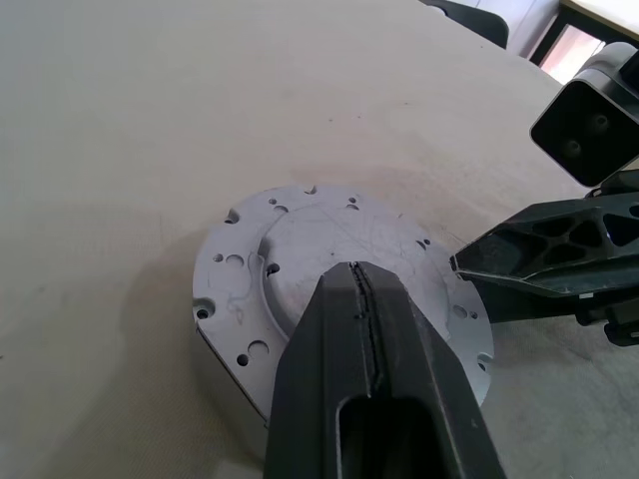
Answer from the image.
how far is it the surface at (x=565, y=271) to the surface at (x=18, y=234)
(Unit: cm) A rough figure will do. -> 17
Would you say the surface at (x=565, y=271) sits under 7 cm away from the camera? (Y/N) -> N
Which object, the surface at (x=584, y=89) or the surface at (x=18, y=234), has more distance to the camera? -> surface at (x=584, y=89)
Can you tell how far the surface at (x=142, y=463) is from the camera, in cm? A rough figure will do. -> 10
How far does the camera sit from the surface at (x=5, y=336), in cm? A rough figure will do. -> 11
Guess how far the surface at (x=242, y=291) is from the lens. (Unit: cm) A rough figure will do. -> 10
